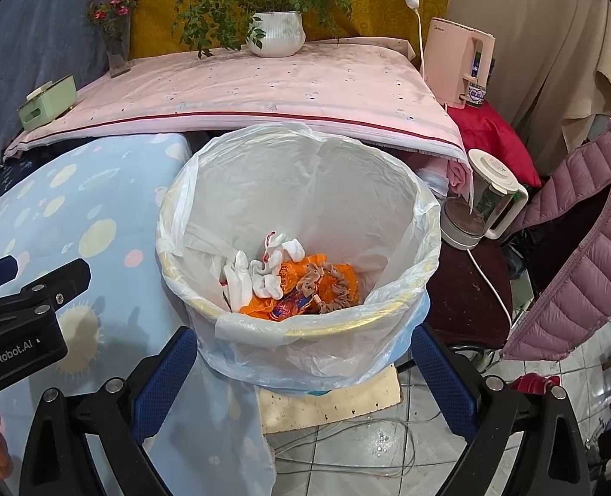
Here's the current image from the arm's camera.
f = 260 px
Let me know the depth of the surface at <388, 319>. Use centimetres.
Close to 15.7cm.
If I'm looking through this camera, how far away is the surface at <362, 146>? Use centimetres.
That's 27.7cm.
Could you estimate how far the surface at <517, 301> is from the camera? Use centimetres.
The camera is 87.9cm from the surface at <517, 301>.
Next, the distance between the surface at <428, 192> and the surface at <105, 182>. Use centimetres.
The distance is about 38.0cm.
